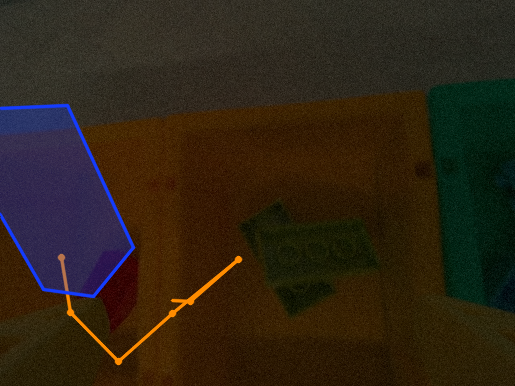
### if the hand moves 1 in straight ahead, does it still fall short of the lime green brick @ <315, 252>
Yes

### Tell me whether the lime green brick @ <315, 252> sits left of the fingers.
No

